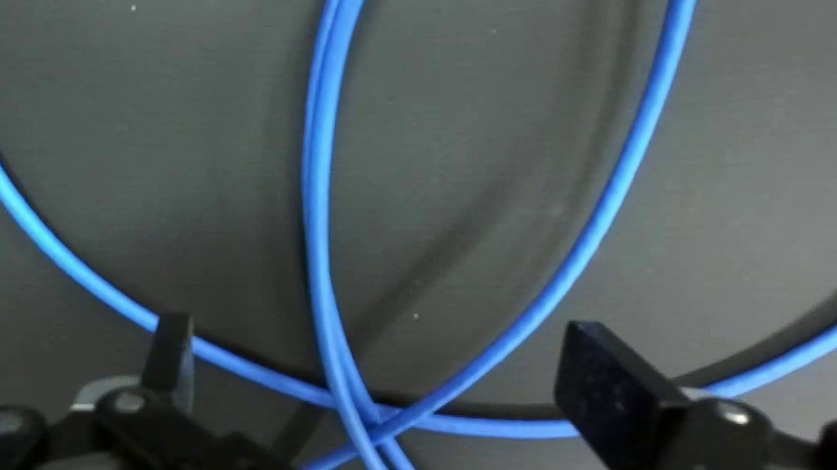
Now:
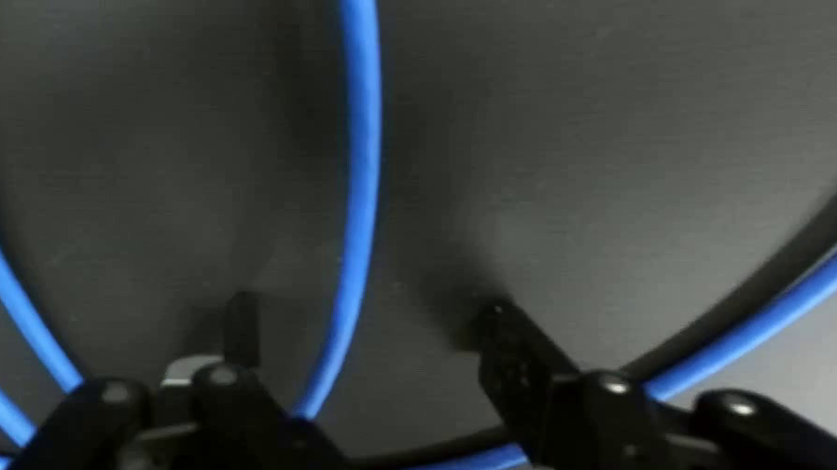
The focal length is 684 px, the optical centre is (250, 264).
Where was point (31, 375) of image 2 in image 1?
[280, 273]
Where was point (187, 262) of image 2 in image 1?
[451, 197]
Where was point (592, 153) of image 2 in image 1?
[762, 174]
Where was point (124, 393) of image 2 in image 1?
on the gripper
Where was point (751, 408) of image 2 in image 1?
on the gripper
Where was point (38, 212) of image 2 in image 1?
[357, 130]
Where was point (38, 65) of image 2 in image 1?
[412, 18]
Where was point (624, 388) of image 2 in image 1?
on the gripper
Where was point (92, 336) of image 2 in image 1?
[349, 246]
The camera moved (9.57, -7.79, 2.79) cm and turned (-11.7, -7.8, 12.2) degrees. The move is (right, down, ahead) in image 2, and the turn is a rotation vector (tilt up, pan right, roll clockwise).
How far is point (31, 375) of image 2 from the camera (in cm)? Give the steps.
In image 1: (280, 273)
Lens distortion: small
With the camera's turn undone = (280, 273) rotated by (11.7, 7.8, -12.2) degrees = (362, 115)
Shift in x = 362 − 31 = 331 px
Pixels from centre = 362 − 250 = 112 px
Depth = (focal length × move right − pixels from centre × move ahead) ÷ shift = (684 × 9.57 − 112 × 2.79) ÷ 331 = (6545.88 − 312.48) ÷ 331 = 6233.4 ÷ 331 = 18.8 cm
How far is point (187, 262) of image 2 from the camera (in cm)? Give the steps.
In image 1: (451, 197)
Lens distortion: small
With the camera's turn undone = (451, 197) rotated by (11.7, 7.8, -12.2) degrees = (533, -12)
Shift in x = 533 − 187 = 346 px
Pixels from centre = 533 − 250 = 283 px
Depth = (focal length × move right − pixels from centre × move ahead) ÷ shift = (684 × 9.57 − 283 × 2.79) ÷ 346 = (6545.88 − 789.57) ÷ 346 = 5756.31 ÷ 346 = 16.6 cm
